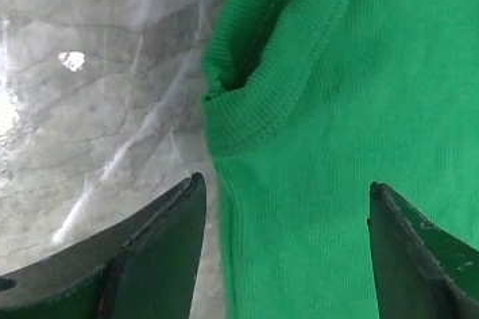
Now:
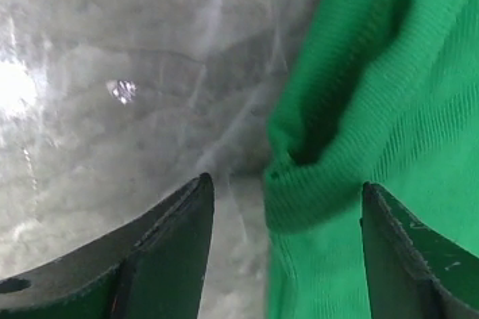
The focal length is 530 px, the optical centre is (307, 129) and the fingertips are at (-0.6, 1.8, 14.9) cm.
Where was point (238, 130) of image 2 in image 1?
[176, 92]
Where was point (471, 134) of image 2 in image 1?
[388, 75]
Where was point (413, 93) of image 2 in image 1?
[329, 36]
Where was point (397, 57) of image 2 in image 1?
[311, 2]
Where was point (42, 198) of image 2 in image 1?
[10, 158]
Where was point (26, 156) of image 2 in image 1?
out of view
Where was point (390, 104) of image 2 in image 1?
[309, 43]
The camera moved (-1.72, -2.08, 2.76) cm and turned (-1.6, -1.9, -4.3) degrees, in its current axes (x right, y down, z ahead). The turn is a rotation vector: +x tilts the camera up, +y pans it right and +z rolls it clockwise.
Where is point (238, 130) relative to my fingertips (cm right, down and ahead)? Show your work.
Match in image 1: (176, 92)
Lens distortion: small
Corrected for the turn = (176, 92) rotated by (1.6, 1.9, 4.3) degrees = (198, 68)
Shift in y = 68 - 130 = -62 px
Pixels from centre = 68 - 129 = -61 px
Depth = (focal length * move down - pixels from centre * move ahead) / shift = (530 * (-2.08) - (-61) * 2.76) / (-62) = (-1102.4 - (-168.36)) / (-62) = -934.04 / (-62) = 15.1 cm
Right of the camera = (x - centre x) * depth / focal length = (238 - 307) * 15.1 / 530 = -2.0 cm
Down from the camera = (y - centre y) * depth / focal length = (130 - 129) * 15.1 / 530 = 0.0 cm
Offset = (right, down, depth) - fingertips = (-2.0, 0.0, 15.1) - (-0.6, 1.8, 14.9) = (-1.4, -1.8, 0.2) cm
Is that point where the fingertips would close? maybe
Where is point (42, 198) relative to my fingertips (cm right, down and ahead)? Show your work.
Match in image 1: (10, 158)
Lens distortion: small
Corrected for the turn = (10, 158) rotated by (1.6, 1.9, 4.3) degrees = (32, 122)
Shift in y = 122 - 198 = -76 px
Pixels from centre = 122 - 129 = -7 px
Depth = (focal length * move down - pixels from centre * move ahead) / shift = (530 * (-2.08) - (-7) * 2.76) / (-76) = (-1102.4 - (-19.32)) / (-76) = -1083.08 / (-76) = 14.3 cm
Right of the camera = (x - centre x) * depth / focal length = (42 - 307) * 14.3 / 530 = -7.2 cm
Down from the camera = (y - centre y) * depth / focal length = (198 - 129) * 14.3 / 530 = 1.9 cm
Offset = (right, down, depth) - fingertips = (-7.2, 1.9, 14.3) - (-0.6, 1.8, 14.9) = (-6.6, 0.1, -0.6) cm
Is that point where the fingertips would close? no
